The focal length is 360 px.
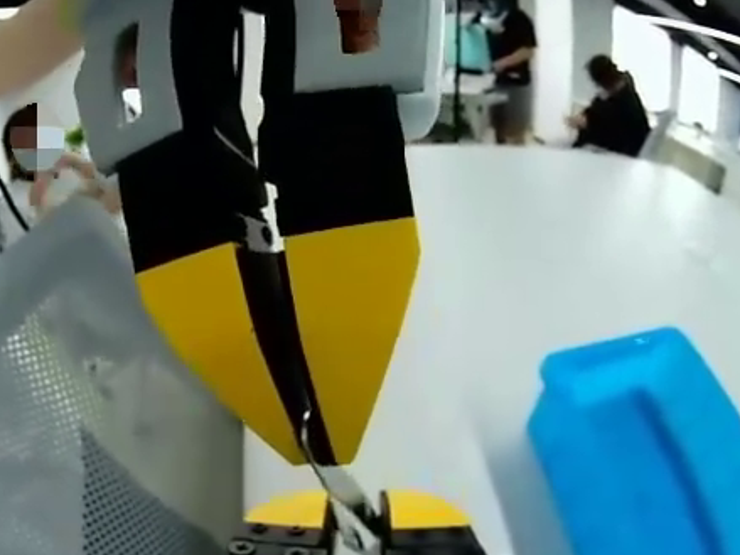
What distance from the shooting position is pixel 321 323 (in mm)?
57

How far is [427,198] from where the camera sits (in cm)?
45.2

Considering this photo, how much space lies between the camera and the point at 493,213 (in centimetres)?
41.5

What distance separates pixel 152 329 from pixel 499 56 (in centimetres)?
227.7

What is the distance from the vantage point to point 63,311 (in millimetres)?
131

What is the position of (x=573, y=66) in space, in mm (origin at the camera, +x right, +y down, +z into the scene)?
(1922, -2039, 2535)

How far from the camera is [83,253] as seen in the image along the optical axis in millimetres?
151

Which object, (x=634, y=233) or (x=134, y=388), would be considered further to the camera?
(x=634, y=233)

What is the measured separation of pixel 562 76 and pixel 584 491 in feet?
12.356

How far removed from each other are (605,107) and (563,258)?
1.567 meters

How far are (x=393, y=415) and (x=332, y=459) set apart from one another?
5.46 inches

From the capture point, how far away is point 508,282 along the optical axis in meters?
0.299

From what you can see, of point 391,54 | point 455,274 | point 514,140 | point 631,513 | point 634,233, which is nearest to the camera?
point 391,54

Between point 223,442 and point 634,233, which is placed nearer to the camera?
point 223,442

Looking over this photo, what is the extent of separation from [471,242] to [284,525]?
12.98 inches

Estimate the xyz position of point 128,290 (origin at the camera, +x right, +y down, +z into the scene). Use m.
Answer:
(-0.140, 0.005, 0.174)

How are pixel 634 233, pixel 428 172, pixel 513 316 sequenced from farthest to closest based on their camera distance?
pixel 428 172 > pixel 634 233 > pixel 513 316

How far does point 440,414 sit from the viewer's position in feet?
0.641

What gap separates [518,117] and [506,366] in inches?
95.71

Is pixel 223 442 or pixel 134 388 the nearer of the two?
pixel 134 388

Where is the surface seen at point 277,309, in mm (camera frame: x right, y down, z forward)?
(-18, 6, 66)

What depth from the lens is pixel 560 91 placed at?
9.213ft

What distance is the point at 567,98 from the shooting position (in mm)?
2765
